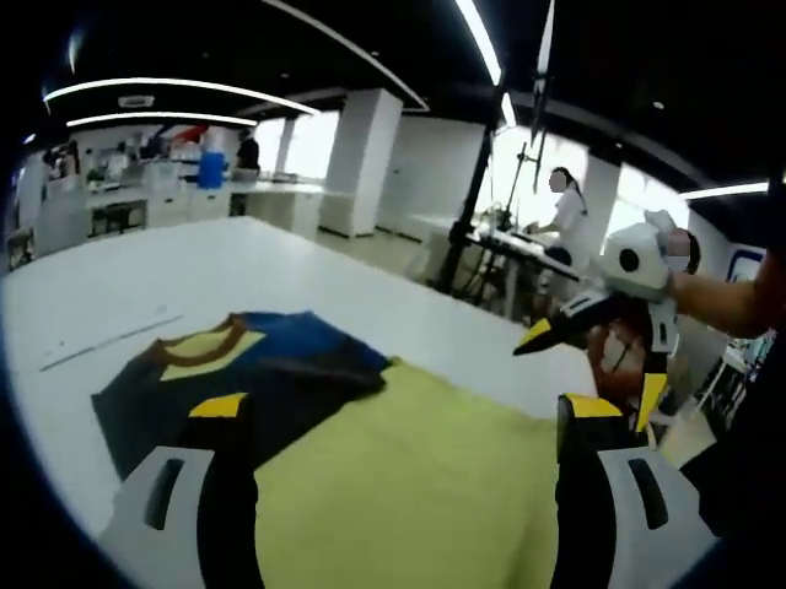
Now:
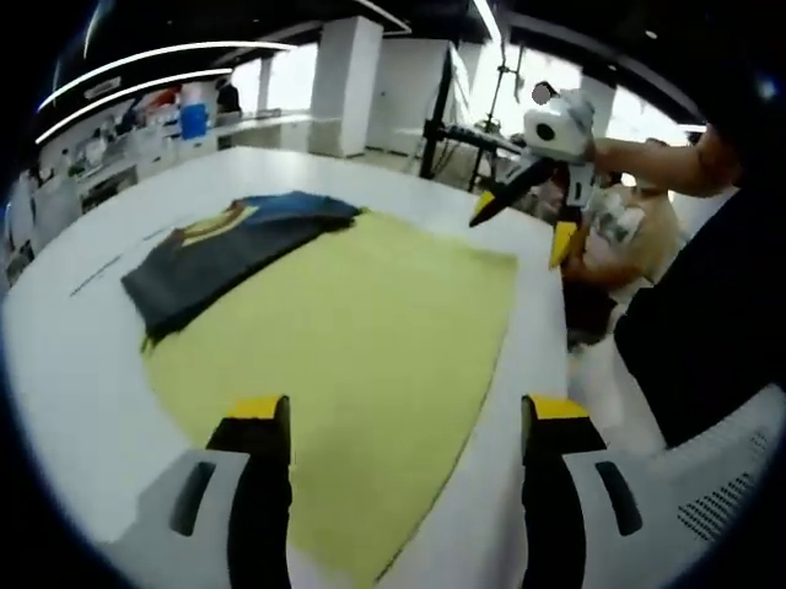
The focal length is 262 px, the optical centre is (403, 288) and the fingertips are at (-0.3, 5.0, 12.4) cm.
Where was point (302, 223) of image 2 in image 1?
[320, 385]
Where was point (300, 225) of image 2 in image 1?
[317, 386]
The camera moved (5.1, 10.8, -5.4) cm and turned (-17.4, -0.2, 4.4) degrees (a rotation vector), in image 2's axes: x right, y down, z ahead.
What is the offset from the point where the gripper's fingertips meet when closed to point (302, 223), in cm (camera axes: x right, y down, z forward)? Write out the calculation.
Same point in image 1: (320, 385)
Lens distortion: too large to triangulate
Estimated depth ≈ 31.3 cm
Right of the camera ≈ -13.0 cm
Down from the camera ≈ -8.4 cm
From the fingertips = (right, down, depth) − fingertips = (-13.0, -8.4, 31.3) − (-0.3, 5.0, 12.4) = (-12.7, -13.4, 18.9) cm
Between the fingers? no
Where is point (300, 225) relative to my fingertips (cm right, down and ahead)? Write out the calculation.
Same point in image 1: (317, 386)
Lens distortion: too large to triangulate
Estimated depth ≈ 31.1 cm
Right of the camera ≈ -13.2 cm
Down from the camera ≈ -8.2 cm
From the fingertips = (right, down, depth) − fingertips = (-13.2, -8.2, 31.1) − (-0.3, 5.0, 12.4) = (-12.9, -13.2, 18.7) cm
Between the fingers? no
